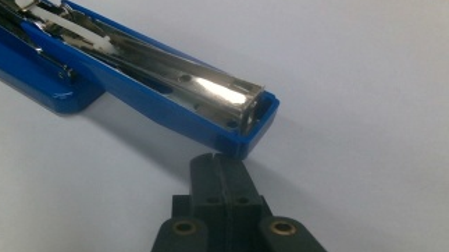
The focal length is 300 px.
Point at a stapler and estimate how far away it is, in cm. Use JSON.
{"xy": [57, 50], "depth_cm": 12.7}
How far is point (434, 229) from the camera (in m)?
0.114
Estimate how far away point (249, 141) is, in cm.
9.4
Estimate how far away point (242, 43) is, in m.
0.173
